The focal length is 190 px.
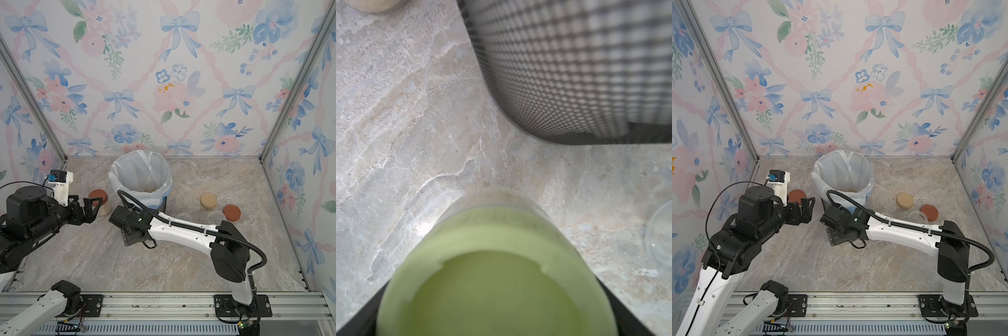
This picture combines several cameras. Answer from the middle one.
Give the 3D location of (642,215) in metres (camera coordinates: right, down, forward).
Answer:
(0.150, 0.048, 0.209)

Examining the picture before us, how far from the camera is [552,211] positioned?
0.208 metres

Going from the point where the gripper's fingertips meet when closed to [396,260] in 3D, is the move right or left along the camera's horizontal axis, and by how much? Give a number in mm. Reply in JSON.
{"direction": "left", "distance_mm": 118}

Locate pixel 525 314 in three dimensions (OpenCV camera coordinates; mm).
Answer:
(8, 50, 69)

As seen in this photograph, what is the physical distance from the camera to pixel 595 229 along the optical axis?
0.209m

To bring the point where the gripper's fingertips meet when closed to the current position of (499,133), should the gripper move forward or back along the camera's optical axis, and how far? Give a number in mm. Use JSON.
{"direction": "forward", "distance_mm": 111}

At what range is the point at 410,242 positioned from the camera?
0.676 feet

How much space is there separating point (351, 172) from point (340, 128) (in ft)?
0.154

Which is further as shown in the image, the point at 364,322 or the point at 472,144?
the point at 472,144

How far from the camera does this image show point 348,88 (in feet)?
0.661

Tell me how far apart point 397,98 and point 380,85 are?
0.074 feet

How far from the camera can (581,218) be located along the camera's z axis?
209 mm

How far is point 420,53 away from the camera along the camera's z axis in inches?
7.97

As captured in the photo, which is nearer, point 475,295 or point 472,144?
point 475,295

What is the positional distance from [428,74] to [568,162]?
17.7 centimetres

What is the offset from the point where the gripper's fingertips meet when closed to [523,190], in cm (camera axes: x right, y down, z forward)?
(2.4, -2.8, 11.3)

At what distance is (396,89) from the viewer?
203mm

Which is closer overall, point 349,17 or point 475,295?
point 475,295

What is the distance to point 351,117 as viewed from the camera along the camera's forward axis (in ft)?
0.664

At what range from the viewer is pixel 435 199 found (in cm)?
20.6

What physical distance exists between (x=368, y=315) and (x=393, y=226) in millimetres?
168

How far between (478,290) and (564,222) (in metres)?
0.158

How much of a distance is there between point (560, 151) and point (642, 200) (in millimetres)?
102

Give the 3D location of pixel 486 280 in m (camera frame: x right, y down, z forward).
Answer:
(-0.007, 0.040, 0.071)

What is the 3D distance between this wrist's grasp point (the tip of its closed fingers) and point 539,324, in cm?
3.0
